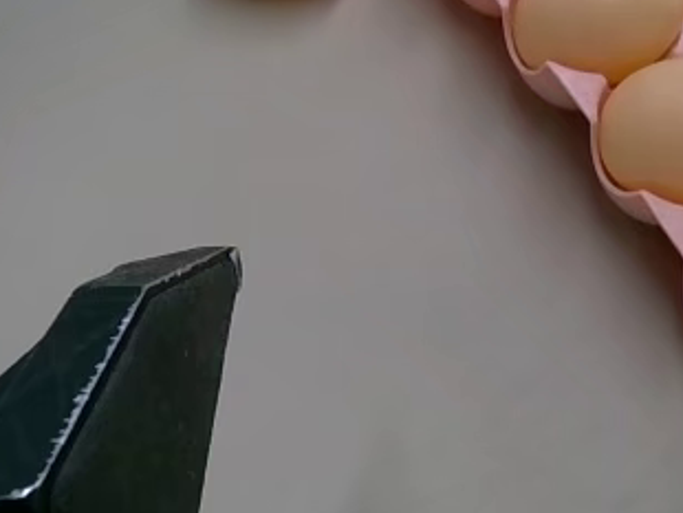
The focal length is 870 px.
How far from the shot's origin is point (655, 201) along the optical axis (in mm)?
207

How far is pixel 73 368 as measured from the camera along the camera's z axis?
0.069m

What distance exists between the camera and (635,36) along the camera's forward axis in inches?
9.26

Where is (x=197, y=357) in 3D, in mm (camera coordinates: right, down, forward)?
(-14, 10, 91)

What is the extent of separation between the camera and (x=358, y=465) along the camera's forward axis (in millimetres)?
197

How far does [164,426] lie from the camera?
0.079m

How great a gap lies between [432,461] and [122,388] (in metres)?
0.139

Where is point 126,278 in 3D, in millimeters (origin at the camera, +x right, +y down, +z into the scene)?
(-20, 2, 86)

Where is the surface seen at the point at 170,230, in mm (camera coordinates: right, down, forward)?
(-43, -7, 231)

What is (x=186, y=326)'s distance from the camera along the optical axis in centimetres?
8.6

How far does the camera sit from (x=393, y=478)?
196 millimetres

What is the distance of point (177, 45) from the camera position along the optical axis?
0.879ft

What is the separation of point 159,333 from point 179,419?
0.010 metres

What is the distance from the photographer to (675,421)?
0.690 feet
